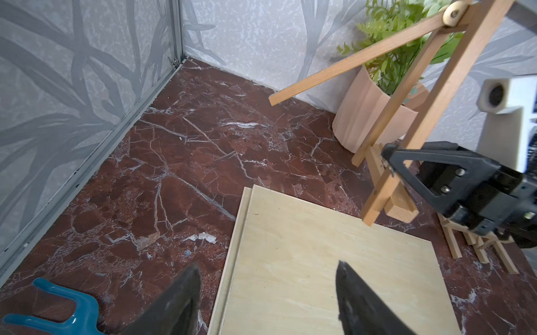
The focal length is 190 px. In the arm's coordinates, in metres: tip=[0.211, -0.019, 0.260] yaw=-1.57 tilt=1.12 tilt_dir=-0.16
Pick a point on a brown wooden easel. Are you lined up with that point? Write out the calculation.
Brown wooden easel: at (476, 19)
Where the gripper would land if lowered vertically: (217, 298)
Offset right in the image ≈ 0.172 m
Offset up in the image ≈ 0.192 m
Image right, in the arm's axes = (cos(yaw), sin(yaw)) = (cos(-1.57), sin(-1.57)) = (0.001, -1.000)
Image up, in the arm's axes = (-sin(yaw), cos(yaw)) = (1.000, 0.001)
Move = offset right · image right + offset up · image up = 0.172 · (0.001, -1.000) + 0.192 · (1.000, 0.001) = (0.192, -0.172) m
Target = tip + move = (0.211, -0.019) + (0.192, -0.172) = (0.403, -0.191) m
Distance to move = √(0.192² + (-0.172)²) = 0.258 m
Lined up (within 0.02 m)? 0.258 ≥ 0.02, so no
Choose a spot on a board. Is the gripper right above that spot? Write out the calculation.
Board: at (299, 236)
Where the gripper would land if lowered vertically: (217, 298)
Offset right in the image ≈ 0.146 m
Offset up in the image ≈ 0.099 m
Image right, in the arm's axes = (cos(yaw), sin(yaw)) = (cos(-1.57), sin(-1.57)) = (0.001, -1.000)
Image up, in the arm's axes = (-sin(yaw), cos(yaw)) = (1.000, 0.001)
Move = offset right · image right + offset up · image up = 0.146 · (0.001, -1.000) + 0.099 · (1.000, 0.001) = (0.099, -0.146) m
Target = tip + move = (0.211, -0.019) + (0.099, -0.146) = (0.310, -0.165) m
Distance to move = √(0.099² + (-0.146)²) = 0.176 m
Lined up (within 0.02 m)? 0.176 ≥ 0.02, so no
